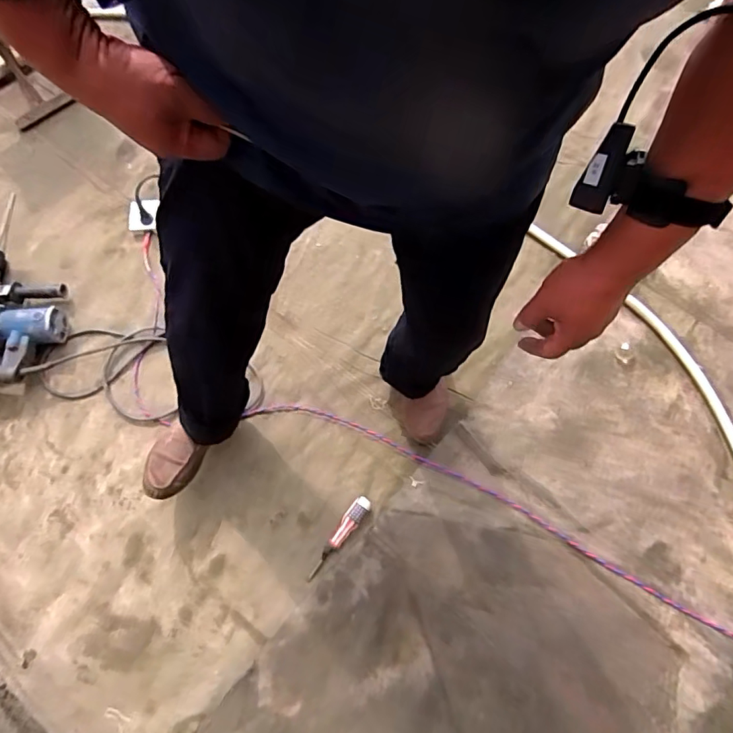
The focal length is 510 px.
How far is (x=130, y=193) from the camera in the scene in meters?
1.32

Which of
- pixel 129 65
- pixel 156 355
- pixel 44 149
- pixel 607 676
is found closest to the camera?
pixel 129 65

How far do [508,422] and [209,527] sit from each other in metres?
0.67

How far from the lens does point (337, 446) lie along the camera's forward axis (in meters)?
1.10

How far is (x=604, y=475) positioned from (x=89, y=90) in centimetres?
108.6

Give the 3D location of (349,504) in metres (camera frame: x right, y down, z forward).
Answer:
(-0.036, 0.285, 1.045)

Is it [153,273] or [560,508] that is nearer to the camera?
[560,508]

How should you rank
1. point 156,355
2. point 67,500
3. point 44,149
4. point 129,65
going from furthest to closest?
point 44,149
point 156,355
point 67,500
point 129,65

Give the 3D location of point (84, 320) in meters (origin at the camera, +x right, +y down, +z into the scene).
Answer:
(-0.669, -0.109, 1.202)

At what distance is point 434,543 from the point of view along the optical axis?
1026 mm

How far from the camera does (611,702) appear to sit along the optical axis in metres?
0.91

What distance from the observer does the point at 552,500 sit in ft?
3.46

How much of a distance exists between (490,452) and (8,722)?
100.2 centimetres

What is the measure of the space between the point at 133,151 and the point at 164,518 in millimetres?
957

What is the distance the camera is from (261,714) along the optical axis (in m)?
0.90

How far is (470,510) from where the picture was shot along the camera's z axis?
3.414 feet

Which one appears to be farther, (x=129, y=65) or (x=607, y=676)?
(x=607, y=676)

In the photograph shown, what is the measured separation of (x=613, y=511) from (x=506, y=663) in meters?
0.37

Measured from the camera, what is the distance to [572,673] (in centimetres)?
93.2

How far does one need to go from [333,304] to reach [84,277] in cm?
62.0

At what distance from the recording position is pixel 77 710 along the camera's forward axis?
88.4 centimetres

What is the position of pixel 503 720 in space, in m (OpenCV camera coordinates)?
(0.246, 0.636, 0.912)
